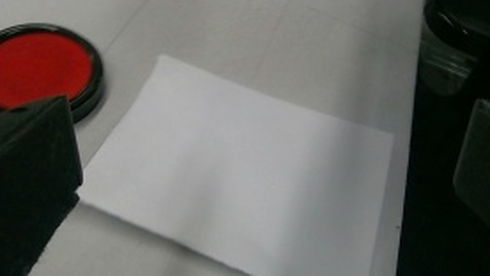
Taking its longest dimension, the paper at (232, 170) measures about 15 centimeters.
The paper at (232, 170) sits 21 centimeters from the camera.
